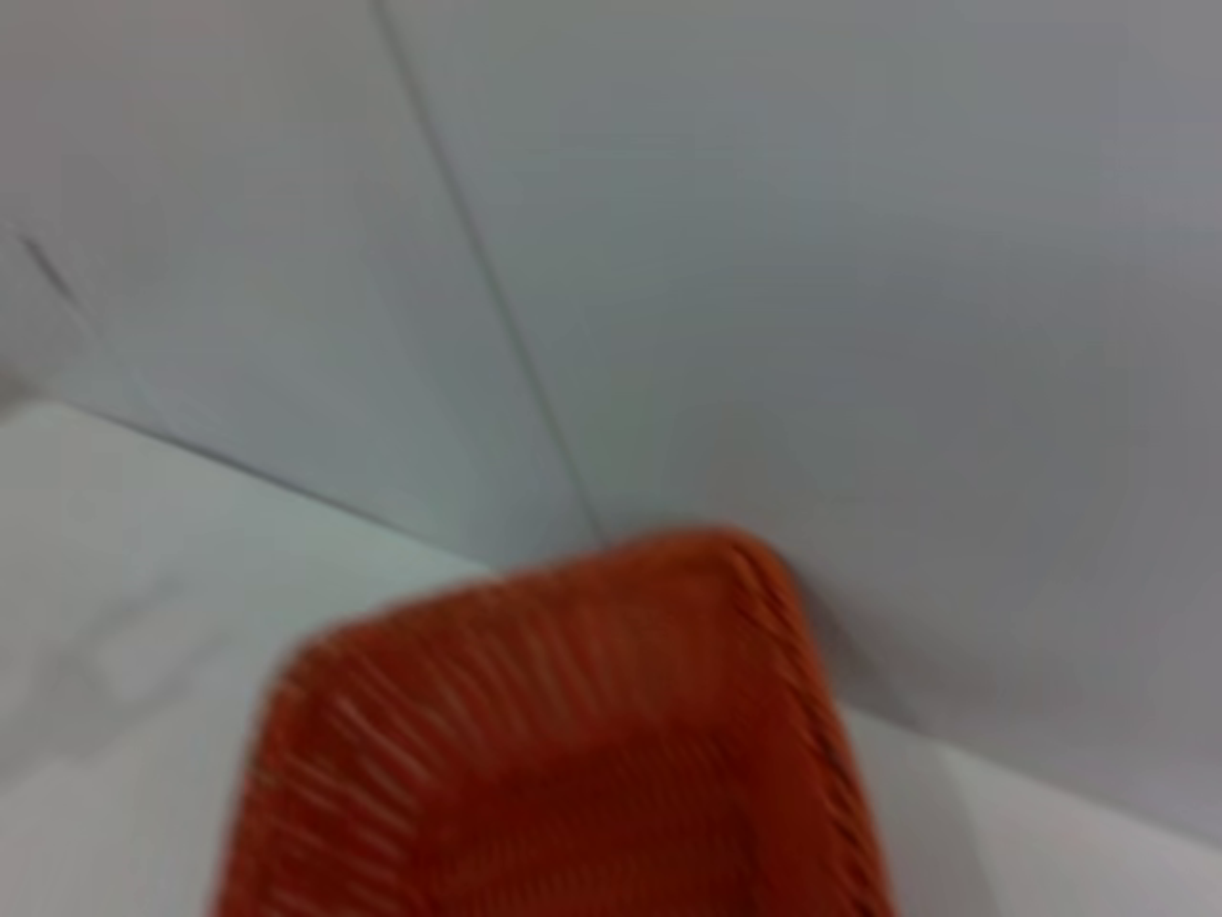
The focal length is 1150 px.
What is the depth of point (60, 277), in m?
0.67
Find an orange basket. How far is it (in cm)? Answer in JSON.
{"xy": [575, 767], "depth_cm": 52.3}
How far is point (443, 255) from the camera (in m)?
0.42
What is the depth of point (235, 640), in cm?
66.0
